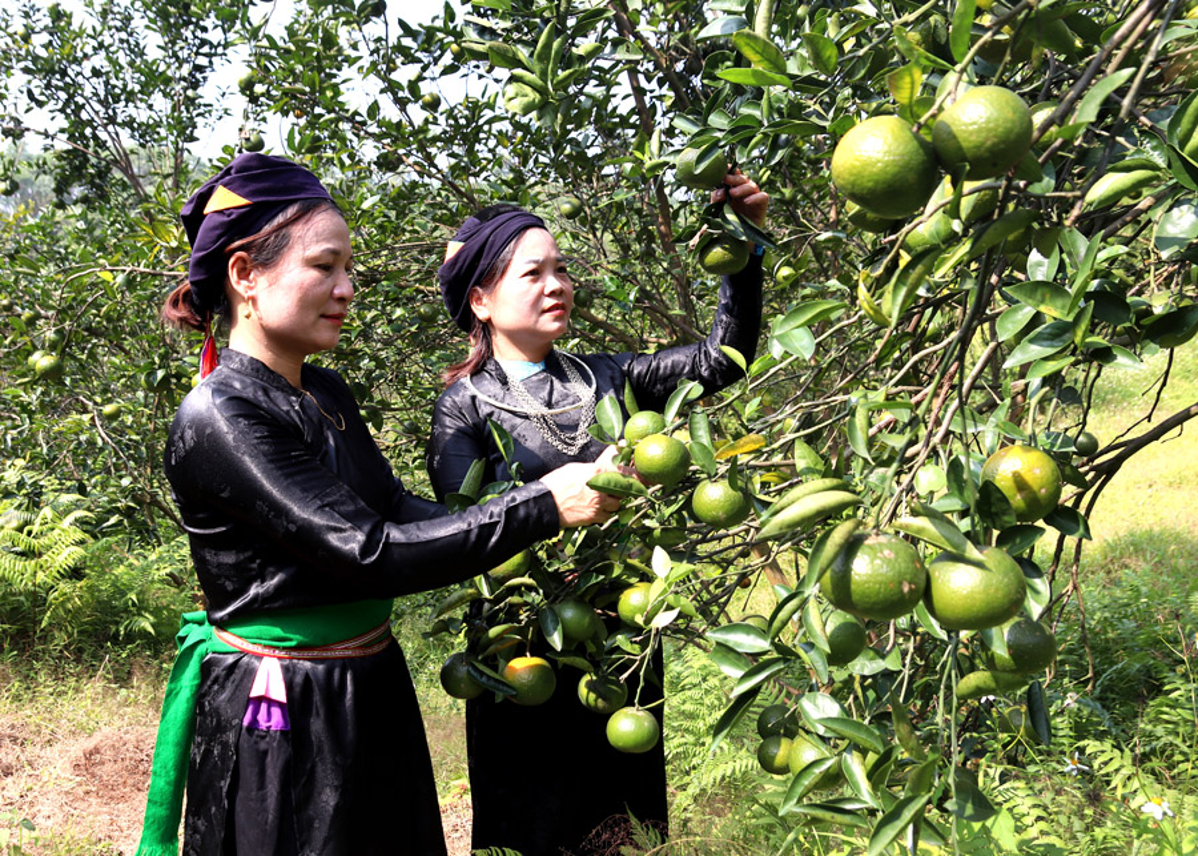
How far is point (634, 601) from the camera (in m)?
1.490
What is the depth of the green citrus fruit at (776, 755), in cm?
125.4
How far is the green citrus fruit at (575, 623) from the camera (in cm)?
157.2
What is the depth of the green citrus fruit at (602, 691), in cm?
167.9
